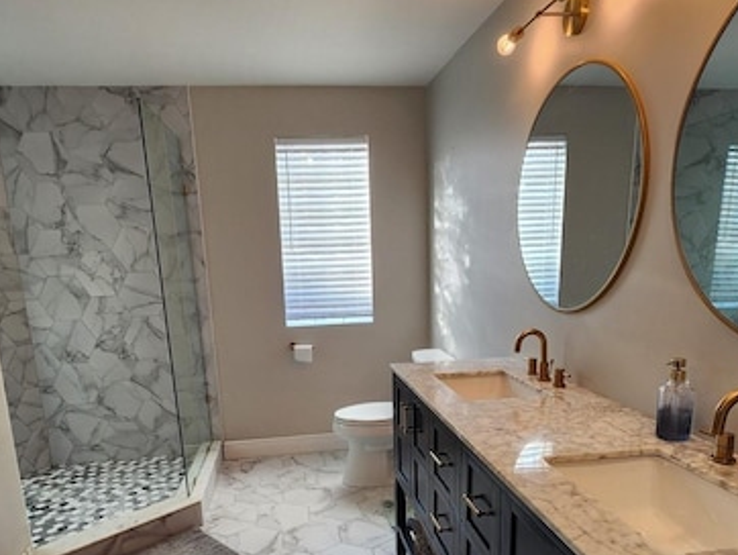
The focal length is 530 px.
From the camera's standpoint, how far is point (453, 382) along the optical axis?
218 centimetres

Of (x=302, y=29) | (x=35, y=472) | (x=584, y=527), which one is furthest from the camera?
(x=35, y=472)

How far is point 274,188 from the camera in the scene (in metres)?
3.63

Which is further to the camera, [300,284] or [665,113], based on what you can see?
[300,284]

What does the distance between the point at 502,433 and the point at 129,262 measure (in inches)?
117

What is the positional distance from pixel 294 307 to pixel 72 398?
1.67 m

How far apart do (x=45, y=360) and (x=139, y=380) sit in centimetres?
61

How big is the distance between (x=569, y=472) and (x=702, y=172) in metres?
0.82

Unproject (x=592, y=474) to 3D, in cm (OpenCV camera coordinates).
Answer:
(55, 49, 127)

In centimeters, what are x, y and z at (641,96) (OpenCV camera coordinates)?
(77, -49, 163)

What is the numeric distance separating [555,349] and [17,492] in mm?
2415

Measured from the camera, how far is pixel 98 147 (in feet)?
11.5

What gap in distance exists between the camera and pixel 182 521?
2.65m

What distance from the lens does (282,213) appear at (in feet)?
12.0

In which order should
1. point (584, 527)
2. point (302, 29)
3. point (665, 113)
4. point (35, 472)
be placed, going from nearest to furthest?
point (584, 527) < point (665, 113) < point (302, 29) < point (35, 472)

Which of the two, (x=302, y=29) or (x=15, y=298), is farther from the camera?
(x=15, y=298)

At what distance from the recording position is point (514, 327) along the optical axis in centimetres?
246

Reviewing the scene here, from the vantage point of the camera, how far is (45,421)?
3.52m

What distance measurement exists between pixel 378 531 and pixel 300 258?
1.88 meters

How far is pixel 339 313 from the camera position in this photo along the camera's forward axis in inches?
148

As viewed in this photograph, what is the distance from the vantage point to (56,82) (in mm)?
3371

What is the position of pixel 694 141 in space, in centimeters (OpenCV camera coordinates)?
(82, -33, 144)

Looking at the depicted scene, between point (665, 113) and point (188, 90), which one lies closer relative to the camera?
point (665, 113)
